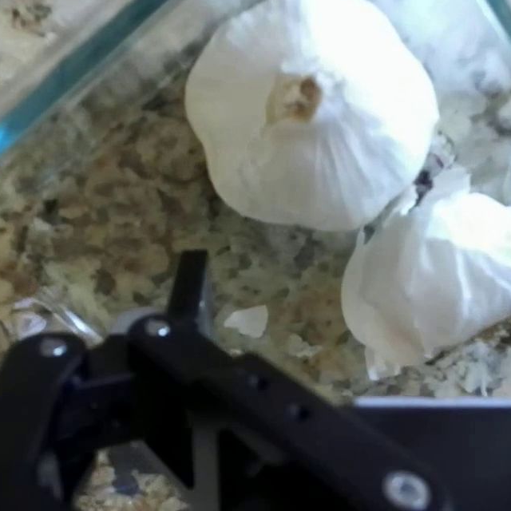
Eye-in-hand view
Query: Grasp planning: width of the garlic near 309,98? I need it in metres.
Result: approximately 0.058 m
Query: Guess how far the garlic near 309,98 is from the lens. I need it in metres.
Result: approximately 0.125 m
